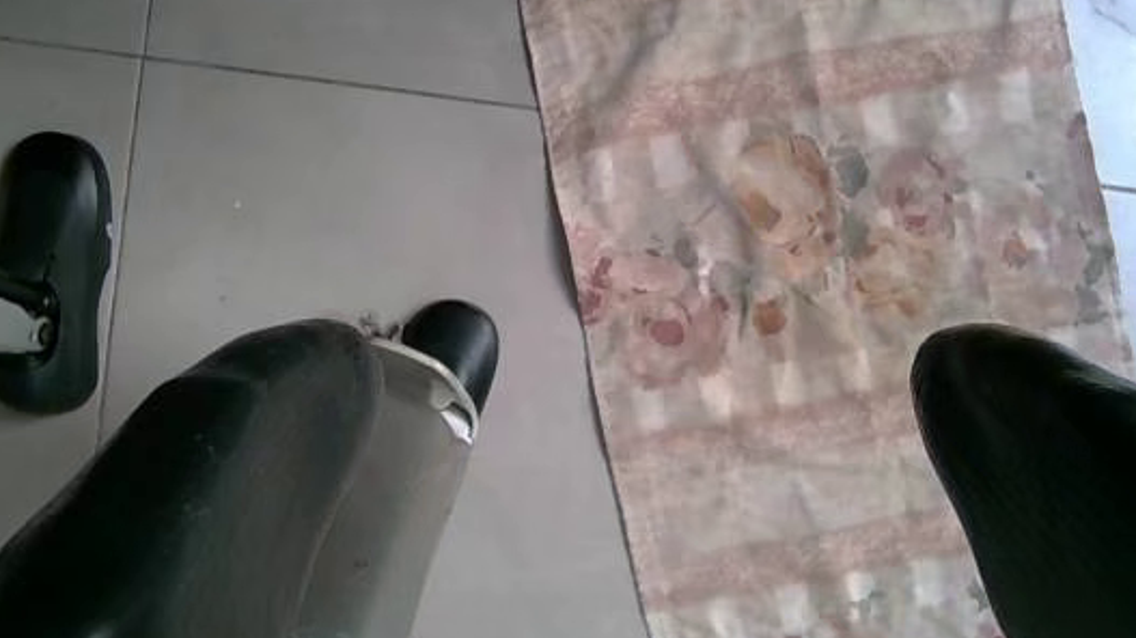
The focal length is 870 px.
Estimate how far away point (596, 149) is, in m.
0.630
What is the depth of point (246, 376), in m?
0.077
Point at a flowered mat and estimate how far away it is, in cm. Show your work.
Position in the image: (837, 274)
Opposite edges: (589, 370), (1115, 263)
Size in pixels = sqrt((1115 - 589)^2 + (370 - 263)^2) = 537 px
Actual size ≈ 40.2 cm
Depth = focal length * actual size / size in pixels = 870 * 40.2 / 537 = 65.1 cm
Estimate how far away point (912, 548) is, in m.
0.644
